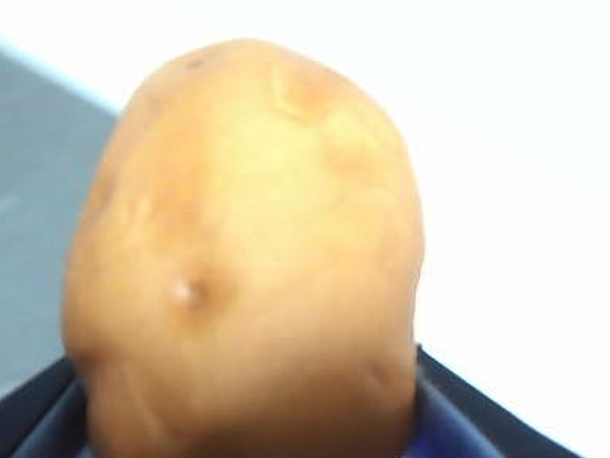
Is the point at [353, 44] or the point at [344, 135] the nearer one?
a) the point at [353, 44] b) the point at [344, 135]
b)
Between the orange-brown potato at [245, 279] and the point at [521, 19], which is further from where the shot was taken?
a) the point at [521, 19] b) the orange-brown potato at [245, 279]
a)
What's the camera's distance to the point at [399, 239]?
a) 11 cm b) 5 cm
a)
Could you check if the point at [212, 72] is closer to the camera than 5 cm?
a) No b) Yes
a)
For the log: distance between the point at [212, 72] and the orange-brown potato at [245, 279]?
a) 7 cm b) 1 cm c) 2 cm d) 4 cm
d)
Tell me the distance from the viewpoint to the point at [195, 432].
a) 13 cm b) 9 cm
b)
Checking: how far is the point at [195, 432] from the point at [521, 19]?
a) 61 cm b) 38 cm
a)
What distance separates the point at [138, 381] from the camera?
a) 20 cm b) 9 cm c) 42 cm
b)
